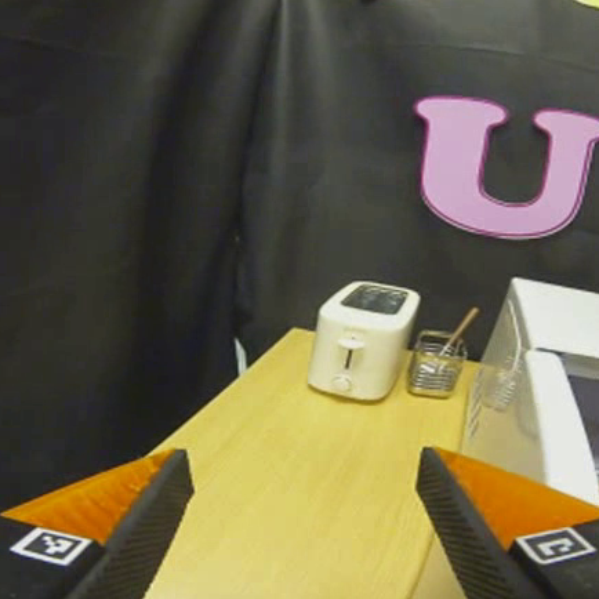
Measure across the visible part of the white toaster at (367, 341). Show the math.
Real size ≈ 14.3 cm
Edges: (316, 330), (407, 350)
Size in pixels = √((407 - 316)² + (350 - 330)²) = 93 px
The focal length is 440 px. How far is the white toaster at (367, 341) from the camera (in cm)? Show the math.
Depth = focal length × real size / size in pixels = 440 × 14.3 / 93 = 67.7 cm
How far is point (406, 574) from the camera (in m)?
0.341
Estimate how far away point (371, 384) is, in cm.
64.9
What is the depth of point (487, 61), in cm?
64.3
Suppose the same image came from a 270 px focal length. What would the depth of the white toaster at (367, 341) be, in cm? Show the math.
Depth = focal length × real size / size in pixels = 270 × 14.3 / 93 = 41.5 cm
